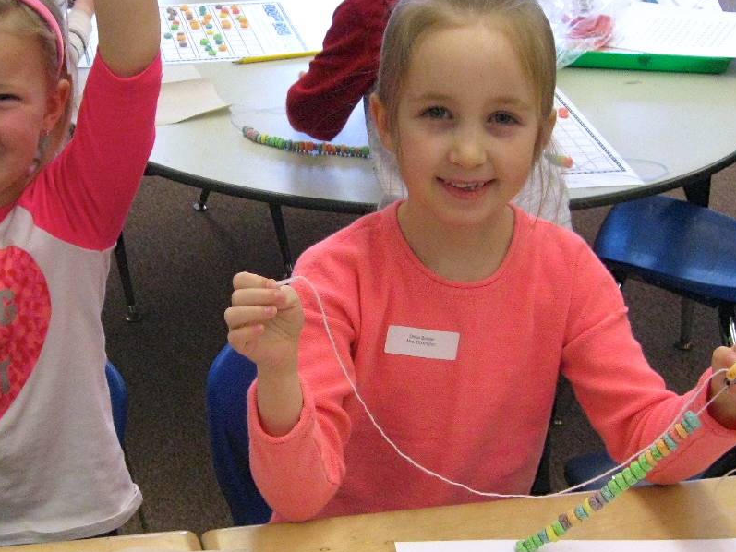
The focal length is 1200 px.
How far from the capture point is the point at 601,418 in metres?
1.28

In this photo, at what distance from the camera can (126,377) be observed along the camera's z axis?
8.47 ft

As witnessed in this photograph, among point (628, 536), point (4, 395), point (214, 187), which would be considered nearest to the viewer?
point (628, 536)

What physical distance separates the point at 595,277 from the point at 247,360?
0.39 meters

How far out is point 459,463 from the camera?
1330mm

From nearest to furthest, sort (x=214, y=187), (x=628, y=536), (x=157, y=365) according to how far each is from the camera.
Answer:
(x=628, y=536)
(x=214, y=187)
(x=157, y=365)

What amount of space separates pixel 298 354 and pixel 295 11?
149cm

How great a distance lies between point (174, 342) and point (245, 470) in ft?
4.53

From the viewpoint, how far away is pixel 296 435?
1041 millimetres

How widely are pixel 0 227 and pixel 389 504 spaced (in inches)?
20.7

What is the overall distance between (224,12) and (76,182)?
126 cm

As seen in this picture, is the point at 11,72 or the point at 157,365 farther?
the point at 157,365

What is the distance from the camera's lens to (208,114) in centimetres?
204

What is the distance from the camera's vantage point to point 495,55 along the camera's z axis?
4.02ft

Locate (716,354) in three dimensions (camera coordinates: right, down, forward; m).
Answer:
(0.30, 0.07, 1.06)

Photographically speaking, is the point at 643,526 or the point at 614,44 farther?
the point at 614,44

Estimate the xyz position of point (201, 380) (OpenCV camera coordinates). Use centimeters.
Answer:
(-37, 23, 261)

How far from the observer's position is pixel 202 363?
105 inches

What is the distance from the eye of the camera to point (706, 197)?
262cm

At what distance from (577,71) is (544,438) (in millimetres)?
1042

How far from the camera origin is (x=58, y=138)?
4.38 ft

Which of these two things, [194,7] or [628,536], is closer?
[628,536]

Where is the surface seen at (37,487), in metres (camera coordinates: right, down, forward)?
(-0.38, 0.24, 1.35)
